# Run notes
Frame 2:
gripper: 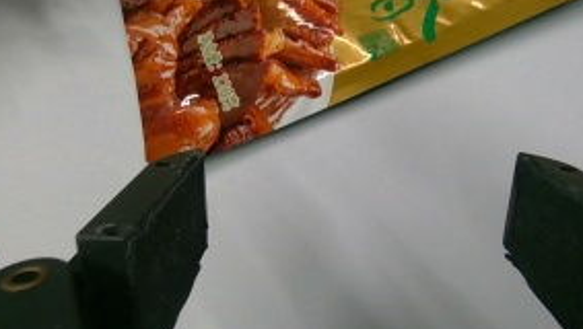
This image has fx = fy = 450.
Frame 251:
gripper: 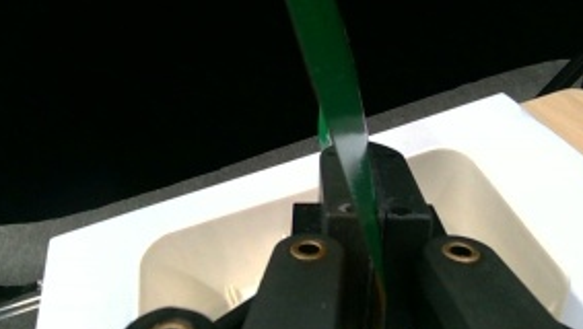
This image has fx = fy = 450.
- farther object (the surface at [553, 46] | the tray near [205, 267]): The surface at [553, 46].
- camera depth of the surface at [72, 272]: 42.0 cm.
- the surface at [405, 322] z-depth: 7.9 cm.
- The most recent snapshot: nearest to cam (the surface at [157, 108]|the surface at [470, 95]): The surface at [157, 108].
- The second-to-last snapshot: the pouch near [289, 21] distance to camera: 19.0 cm.
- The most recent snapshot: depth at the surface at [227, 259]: 33.6 cm.
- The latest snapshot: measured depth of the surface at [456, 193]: 32.9 cm.
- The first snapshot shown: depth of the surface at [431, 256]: 13.6 cm.
